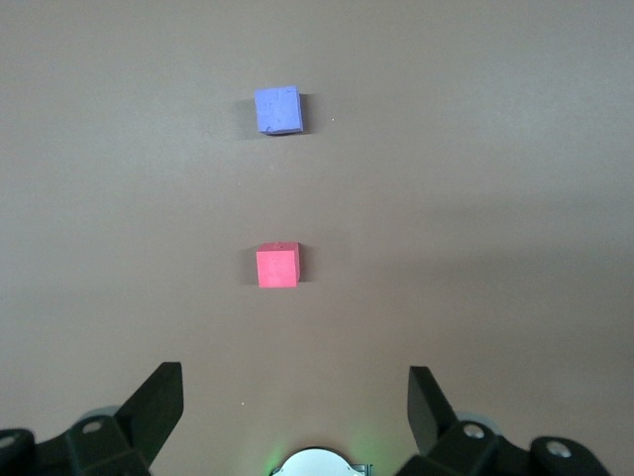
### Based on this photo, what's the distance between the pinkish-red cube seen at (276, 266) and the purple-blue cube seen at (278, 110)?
232 mm

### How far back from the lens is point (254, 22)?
583 mm

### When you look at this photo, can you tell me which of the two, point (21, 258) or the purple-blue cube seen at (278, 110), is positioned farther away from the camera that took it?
point (21, 258)

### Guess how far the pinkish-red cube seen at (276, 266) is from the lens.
600 mm

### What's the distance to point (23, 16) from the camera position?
594 mm

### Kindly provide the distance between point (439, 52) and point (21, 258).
785 mm

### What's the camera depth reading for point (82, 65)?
606 mm

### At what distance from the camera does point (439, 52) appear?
582 mm

